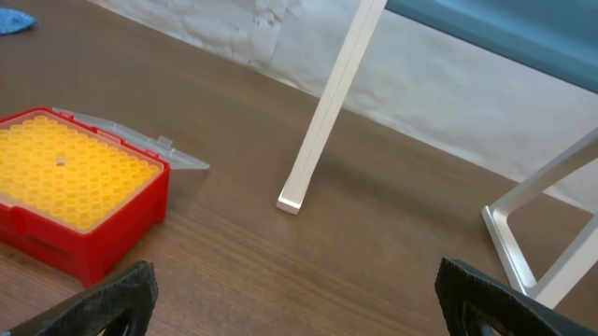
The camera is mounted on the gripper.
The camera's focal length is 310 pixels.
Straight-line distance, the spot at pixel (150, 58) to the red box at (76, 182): 38.2 centimeters.
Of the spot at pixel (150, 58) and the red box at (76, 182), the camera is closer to the red box at (76, 182).
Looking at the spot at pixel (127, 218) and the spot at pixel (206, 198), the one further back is the spot at pixel (206, 198).
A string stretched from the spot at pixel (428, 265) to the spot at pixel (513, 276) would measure 10.6 centimeters.
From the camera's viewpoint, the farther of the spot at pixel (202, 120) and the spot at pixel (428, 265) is the spot at pixel (202, 120).
